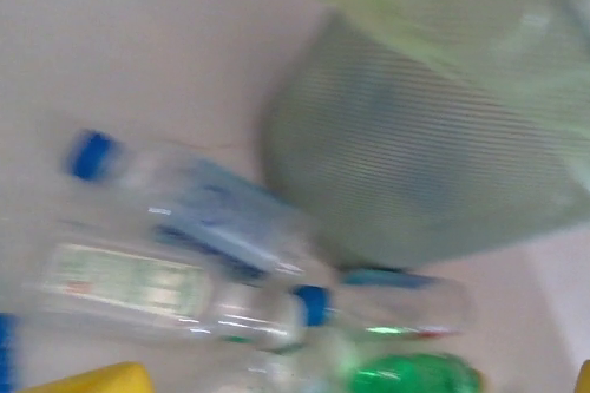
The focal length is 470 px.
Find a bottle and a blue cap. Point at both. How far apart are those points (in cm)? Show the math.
Bottle: pixel (198, 204), depth: about 29.5 cm
Blue cap: pixel (314, 296), depth: about 33.8 cm
Gap across the image: about 9.6 cm
Depth gap = 33.8 - 29.5 = 4.3 cm
Straight-line distance = sqrt(gap across the image^2 + depth gap^2) = sqrt(9.6^2 + 4.3^2) = 10.5 cm
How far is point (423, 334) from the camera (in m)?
0.375
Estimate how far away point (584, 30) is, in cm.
15.5
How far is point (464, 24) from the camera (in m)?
0.181
